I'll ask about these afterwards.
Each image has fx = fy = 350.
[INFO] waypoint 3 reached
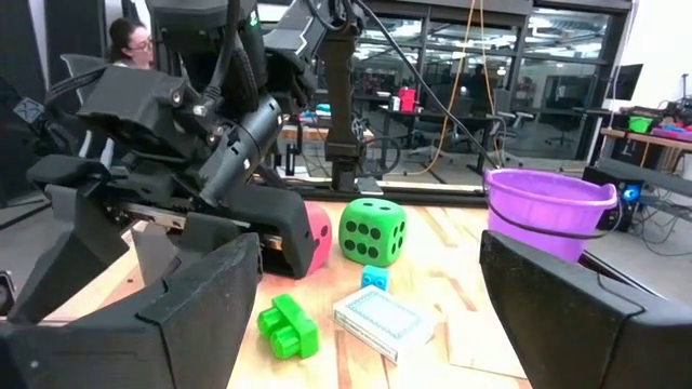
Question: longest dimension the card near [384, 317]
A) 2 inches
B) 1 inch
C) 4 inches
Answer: C)

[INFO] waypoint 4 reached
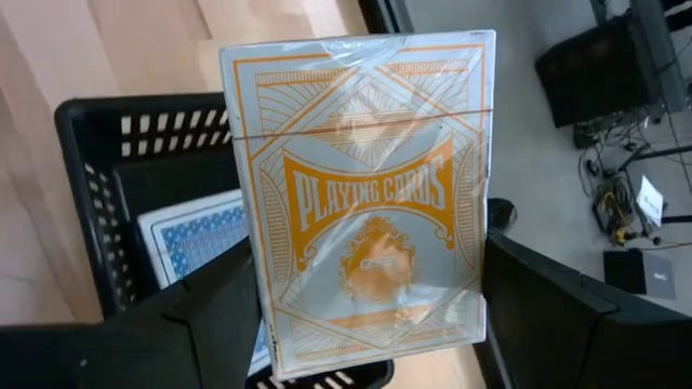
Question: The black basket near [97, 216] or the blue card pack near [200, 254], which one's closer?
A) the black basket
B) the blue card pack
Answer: A)

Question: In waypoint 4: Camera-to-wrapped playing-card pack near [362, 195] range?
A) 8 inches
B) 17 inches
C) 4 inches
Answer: C)

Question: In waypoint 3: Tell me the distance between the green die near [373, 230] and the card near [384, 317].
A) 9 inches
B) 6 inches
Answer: B)

